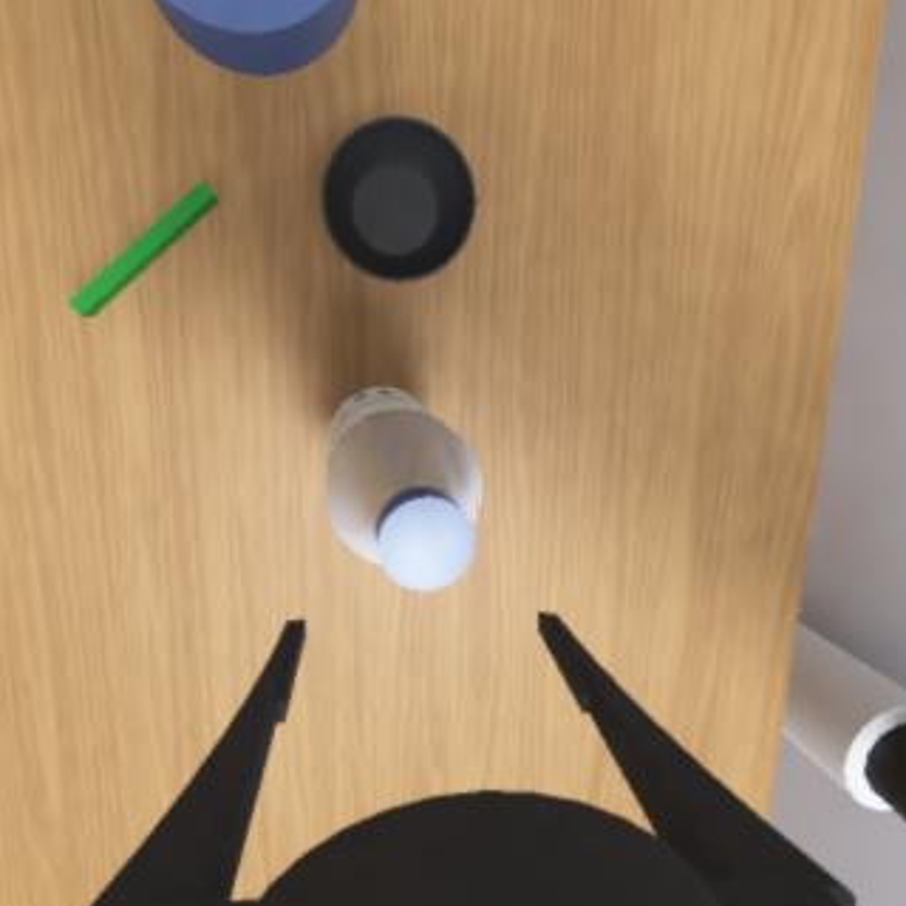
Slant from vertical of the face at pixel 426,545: 90 degrees
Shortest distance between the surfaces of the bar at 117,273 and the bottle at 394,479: 5.1 inches
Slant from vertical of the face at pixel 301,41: 0 degrees
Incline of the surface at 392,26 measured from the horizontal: 0 degrees
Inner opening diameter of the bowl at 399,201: 3.2 inches
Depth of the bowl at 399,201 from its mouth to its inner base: 0.9 inches
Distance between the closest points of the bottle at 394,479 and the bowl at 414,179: 2.3 inches
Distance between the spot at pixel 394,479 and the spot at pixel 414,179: 8.4 inches
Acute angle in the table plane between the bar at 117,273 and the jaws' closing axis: 40 degrees
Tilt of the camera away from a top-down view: 16 degrees
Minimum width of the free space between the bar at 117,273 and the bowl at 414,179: 2.3 inches
